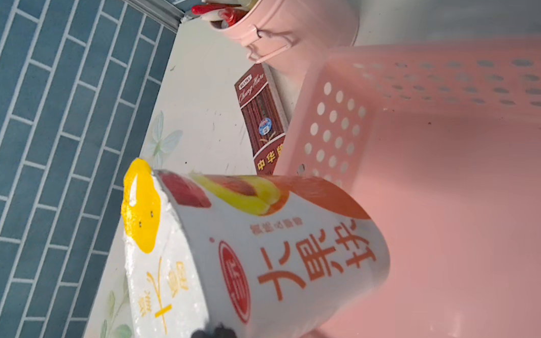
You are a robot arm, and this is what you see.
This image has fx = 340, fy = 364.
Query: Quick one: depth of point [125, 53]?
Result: about 61.3 cm
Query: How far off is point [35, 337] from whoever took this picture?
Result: about 56.9 cm
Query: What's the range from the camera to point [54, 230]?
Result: about 56.6 cm
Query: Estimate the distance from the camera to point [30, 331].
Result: about 56.1 cm
